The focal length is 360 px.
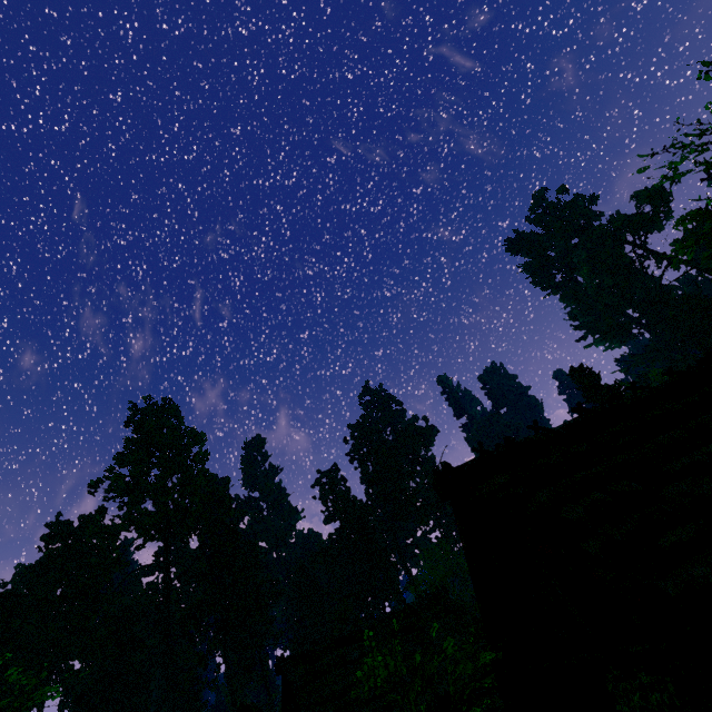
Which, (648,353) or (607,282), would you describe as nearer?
(607,282)

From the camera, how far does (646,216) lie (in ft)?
194

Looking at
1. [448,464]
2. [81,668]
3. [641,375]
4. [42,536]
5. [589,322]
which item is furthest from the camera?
[589,322]

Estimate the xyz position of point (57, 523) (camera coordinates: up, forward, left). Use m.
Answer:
(-24.79, 52.72, 44.23)

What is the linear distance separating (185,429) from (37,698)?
43.9 m

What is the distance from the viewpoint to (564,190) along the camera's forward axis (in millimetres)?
75812

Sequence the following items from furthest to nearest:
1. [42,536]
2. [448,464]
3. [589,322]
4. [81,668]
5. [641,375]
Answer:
1. [589,322]
2. [641,375]
3. [81,668]
4. [42,536]
5. [448,464]

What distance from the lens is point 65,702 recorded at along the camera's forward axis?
64188mm

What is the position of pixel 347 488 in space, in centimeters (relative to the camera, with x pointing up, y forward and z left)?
(-2579, 6906, 162)

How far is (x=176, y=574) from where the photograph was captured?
52.1 m

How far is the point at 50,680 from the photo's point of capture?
42.3 meters

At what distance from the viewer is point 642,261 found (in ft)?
232

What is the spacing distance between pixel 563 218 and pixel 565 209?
3213mm

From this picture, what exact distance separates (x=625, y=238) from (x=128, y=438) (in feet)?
312

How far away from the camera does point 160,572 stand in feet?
217

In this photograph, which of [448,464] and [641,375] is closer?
[448,464]

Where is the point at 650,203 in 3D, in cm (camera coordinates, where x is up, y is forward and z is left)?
(2574, 5991, -4952)

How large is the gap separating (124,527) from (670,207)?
323ft

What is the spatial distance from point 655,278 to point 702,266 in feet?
68.0

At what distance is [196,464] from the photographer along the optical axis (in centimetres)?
5681

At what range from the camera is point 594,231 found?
226 feet

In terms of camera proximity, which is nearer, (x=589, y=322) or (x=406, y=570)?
(x=406, y=570)

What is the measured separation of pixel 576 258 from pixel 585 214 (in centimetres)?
927
